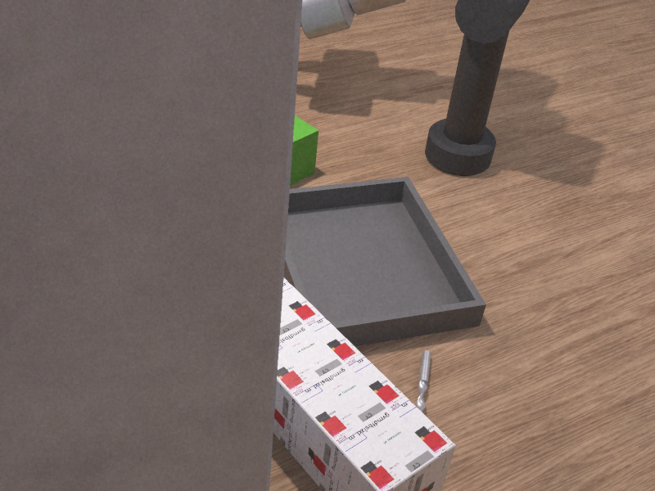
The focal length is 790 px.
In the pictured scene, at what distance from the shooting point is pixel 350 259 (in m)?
0.793

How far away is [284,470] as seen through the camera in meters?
0.606

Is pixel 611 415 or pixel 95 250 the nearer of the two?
pixel 95 250

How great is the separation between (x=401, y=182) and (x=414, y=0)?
1.822ft

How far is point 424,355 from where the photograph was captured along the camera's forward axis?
698mm

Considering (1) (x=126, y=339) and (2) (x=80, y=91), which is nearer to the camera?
(2) (x=80, y=91)

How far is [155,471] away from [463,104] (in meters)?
0.579

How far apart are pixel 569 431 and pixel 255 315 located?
372 millimetres

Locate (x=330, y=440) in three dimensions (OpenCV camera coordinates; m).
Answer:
(0.002, 0.136, 0.553)

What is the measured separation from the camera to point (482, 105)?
2.895 ft

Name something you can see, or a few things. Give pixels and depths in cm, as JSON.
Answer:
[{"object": "tray", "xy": [377, 262], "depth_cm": 79.3}]

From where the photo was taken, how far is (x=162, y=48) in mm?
284

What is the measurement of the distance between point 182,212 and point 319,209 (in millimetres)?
518

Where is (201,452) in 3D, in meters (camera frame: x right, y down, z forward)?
(-0.072, 0.117, 0.451)

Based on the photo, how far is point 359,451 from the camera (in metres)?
0.546

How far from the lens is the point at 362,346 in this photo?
71.0 cm

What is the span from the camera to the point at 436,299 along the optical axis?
759 millimetres

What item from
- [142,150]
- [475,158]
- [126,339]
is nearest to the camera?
[142,150]
